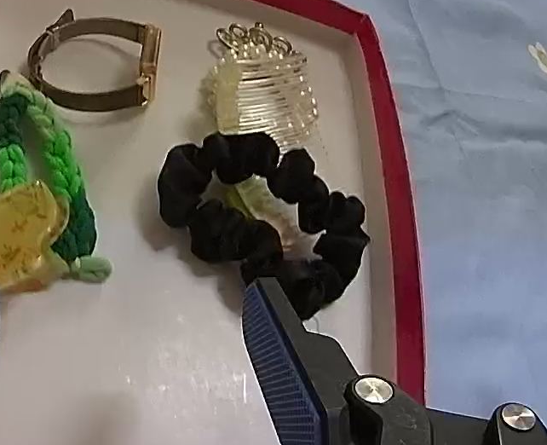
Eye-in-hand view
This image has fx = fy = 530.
In terms of distance to the camera, which is greater: the surface at [319, 124] or the black scrunchie at [263, 207]? Return JSON.
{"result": "surface at [319, 124]"}
Which is farther out, the tray at [390, 138] or the translucent yellow clip at [2, 239]? Return JSON.
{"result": "tray"}
What is the distance between the camera and the surface at [71, 258] (mm)? Return JSON.
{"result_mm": 175}
